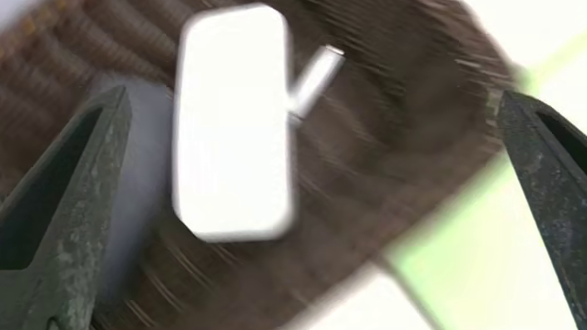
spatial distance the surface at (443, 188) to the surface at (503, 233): 10.7 centimeters.
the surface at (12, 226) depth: 8.3 centimeters.
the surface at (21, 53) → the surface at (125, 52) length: 6.0 centimeters.
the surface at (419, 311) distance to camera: 31.3 centimeters.
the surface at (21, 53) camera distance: 26.4 centimeters.
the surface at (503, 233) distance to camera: 30.8 centimeters.
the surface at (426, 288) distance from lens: 31.1 centimeters.
